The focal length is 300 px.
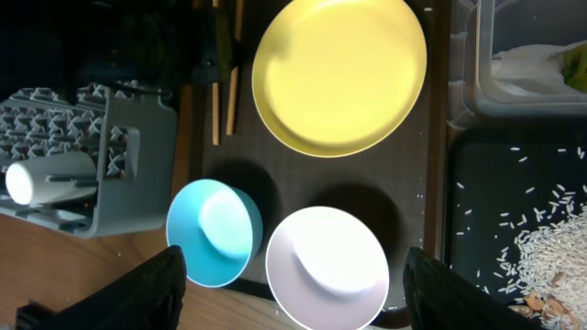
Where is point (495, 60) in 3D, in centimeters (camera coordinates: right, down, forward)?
(17.2, -8.6, 24.7)

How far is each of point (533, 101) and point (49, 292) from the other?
740 mm

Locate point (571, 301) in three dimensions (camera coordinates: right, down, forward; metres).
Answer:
(0.230, 0.112, 0.242)

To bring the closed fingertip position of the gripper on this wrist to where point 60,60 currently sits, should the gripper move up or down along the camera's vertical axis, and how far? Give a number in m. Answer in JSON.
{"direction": "up", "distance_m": 0.097}

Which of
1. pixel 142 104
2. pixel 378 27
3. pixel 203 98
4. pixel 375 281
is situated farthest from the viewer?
pixel 203 98

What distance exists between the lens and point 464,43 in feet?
0.911

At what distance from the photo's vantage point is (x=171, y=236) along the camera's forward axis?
1.168 ft

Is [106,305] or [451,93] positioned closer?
[106,305]

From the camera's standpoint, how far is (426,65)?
0.903 feet

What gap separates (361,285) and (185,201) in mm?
222

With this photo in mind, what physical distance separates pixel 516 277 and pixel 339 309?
0.528ft

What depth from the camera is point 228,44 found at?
28.5 cm

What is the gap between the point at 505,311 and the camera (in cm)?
6.1

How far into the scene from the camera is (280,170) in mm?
351

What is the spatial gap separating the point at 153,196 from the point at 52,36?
0.850ft

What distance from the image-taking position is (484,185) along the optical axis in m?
0.271

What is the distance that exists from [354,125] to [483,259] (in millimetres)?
175

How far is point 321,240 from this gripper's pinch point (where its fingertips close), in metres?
0.230

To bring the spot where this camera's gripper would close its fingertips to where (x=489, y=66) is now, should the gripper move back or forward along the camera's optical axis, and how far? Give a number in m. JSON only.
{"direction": "forward", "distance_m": 0.094}

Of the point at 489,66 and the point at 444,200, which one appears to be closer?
the point at 489,66

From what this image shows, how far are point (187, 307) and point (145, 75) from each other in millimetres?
314

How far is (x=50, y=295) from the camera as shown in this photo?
1.714 ft

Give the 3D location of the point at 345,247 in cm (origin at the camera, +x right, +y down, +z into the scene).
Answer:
(5.6, 8.7, 30.7)

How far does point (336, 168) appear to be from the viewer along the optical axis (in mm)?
325

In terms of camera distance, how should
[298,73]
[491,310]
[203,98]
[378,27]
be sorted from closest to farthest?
[491,310] → [378,27] → [298,73] → [203,98]

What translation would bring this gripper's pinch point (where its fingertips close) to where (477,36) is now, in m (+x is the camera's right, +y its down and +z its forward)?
(0.121, -0.117, 0.095)

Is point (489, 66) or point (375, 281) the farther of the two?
point (375, 281)
